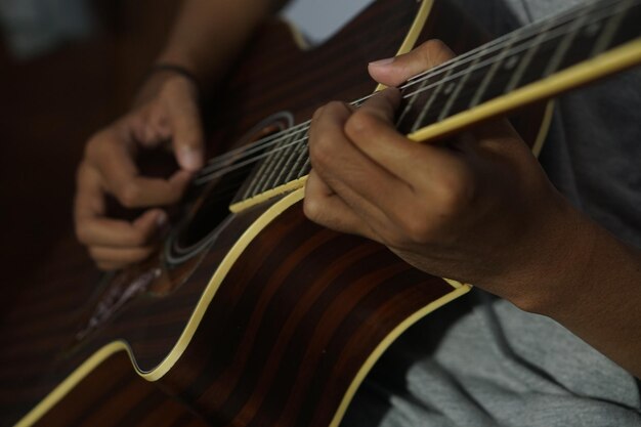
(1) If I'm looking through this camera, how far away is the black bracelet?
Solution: approximately 39.6 in
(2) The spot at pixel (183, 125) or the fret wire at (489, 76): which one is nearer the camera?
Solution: the fret wire at (489, 76)
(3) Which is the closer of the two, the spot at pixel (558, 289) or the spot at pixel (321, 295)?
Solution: the spot at pixel (558, 289)
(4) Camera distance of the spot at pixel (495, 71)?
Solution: approximately 22.4 in
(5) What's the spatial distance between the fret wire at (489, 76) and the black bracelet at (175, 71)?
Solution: approximately 19.5 in
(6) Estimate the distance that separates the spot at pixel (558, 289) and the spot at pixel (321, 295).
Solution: approximately 7.6 in
